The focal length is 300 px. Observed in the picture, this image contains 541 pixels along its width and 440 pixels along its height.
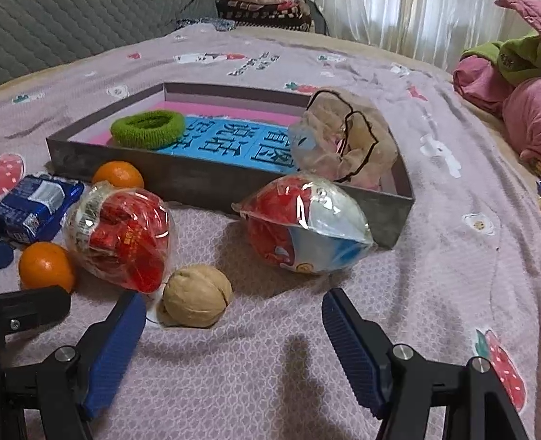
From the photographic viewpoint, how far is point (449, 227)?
21.8 centimetres

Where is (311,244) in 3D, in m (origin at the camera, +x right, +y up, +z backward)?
(0.019, -0.011, -0.136)

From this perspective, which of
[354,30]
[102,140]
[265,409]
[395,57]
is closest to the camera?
[265,409]

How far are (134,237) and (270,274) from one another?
7.6cm

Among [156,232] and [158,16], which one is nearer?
[156,232]

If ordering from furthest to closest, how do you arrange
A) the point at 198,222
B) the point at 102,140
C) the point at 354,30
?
1. the point at 354,30
2. the point at 102,140
3. the point at 198,222

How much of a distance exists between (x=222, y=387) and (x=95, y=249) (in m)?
0.09

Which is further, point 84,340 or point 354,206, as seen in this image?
point 354,206

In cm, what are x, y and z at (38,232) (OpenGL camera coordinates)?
(-15.4, -0.9, -15.1)

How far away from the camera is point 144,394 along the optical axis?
0.10 m

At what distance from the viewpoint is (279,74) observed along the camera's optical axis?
539 mm

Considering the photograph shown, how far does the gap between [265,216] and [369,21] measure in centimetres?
284.6

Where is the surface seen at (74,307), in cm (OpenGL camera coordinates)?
(-10.4, -4.8, -12.8)

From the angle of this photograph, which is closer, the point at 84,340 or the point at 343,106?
the point at 84,340

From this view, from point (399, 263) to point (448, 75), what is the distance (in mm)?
1419

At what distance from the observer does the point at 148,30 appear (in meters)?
1.00

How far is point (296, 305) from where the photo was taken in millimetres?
147

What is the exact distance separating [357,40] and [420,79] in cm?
203.4

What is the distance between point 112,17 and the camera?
0.78 m

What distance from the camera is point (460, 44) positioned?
2.00 meters

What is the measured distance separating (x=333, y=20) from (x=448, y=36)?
1.14m

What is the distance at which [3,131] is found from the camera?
0.28 m

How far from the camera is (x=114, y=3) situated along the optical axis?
767mm
